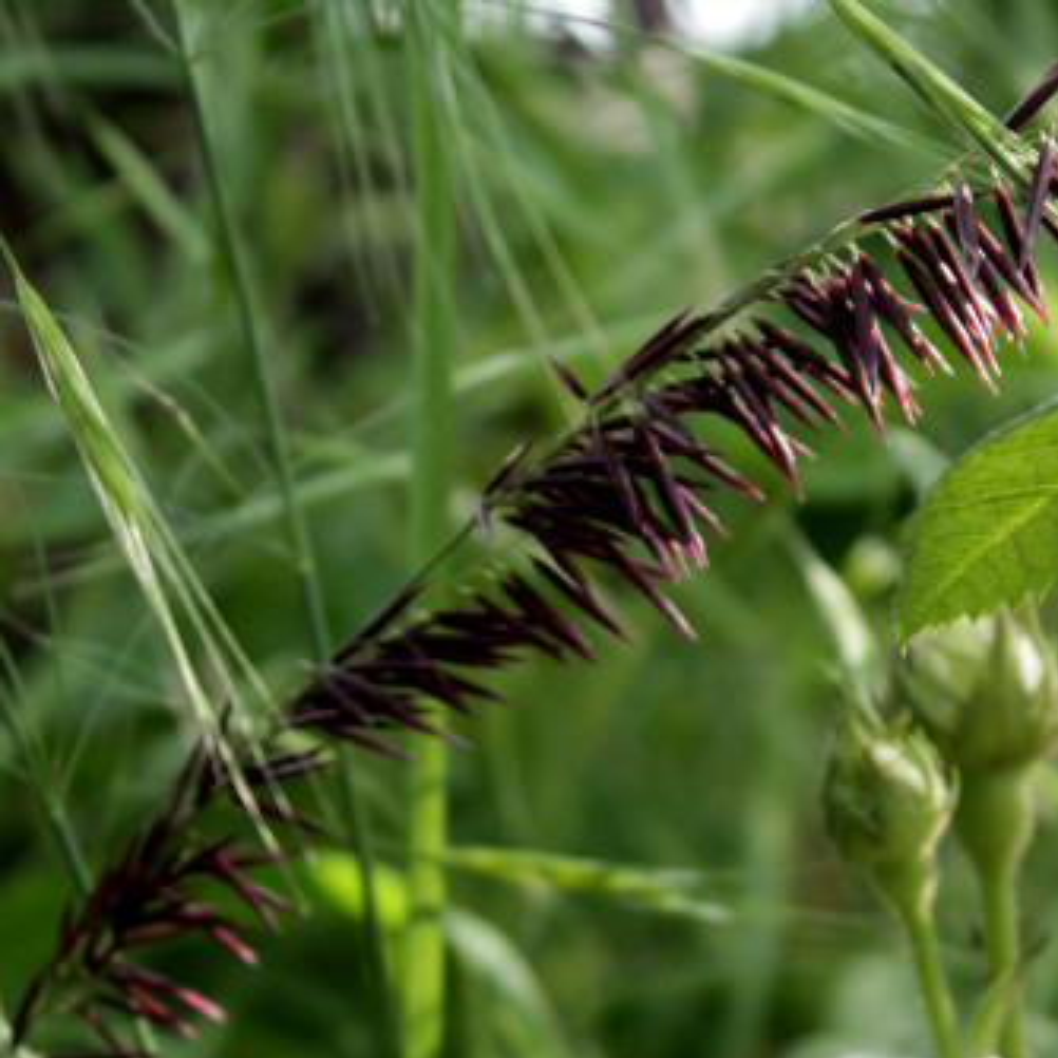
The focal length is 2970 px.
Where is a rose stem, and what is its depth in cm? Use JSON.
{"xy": [999, 898], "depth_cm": 29.0}
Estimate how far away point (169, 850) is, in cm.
26.2
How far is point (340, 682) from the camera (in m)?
0.249
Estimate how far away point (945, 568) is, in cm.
24.7
